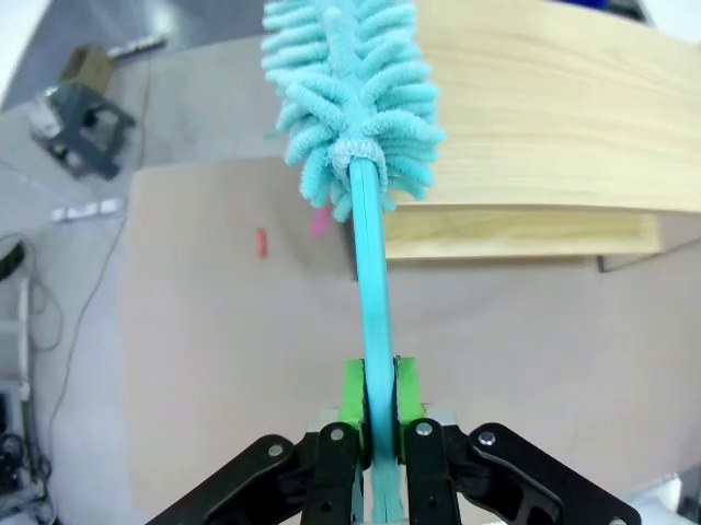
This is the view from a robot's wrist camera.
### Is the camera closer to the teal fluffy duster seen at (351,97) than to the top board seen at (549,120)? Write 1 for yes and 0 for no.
1

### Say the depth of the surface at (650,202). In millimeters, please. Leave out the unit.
235

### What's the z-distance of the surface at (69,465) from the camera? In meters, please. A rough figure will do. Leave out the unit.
1.37

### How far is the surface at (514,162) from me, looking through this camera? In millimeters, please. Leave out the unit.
244

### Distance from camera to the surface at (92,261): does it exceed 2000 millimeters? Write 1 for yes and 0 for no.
0

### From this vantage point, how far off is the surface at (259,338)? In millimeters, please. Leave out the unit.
574

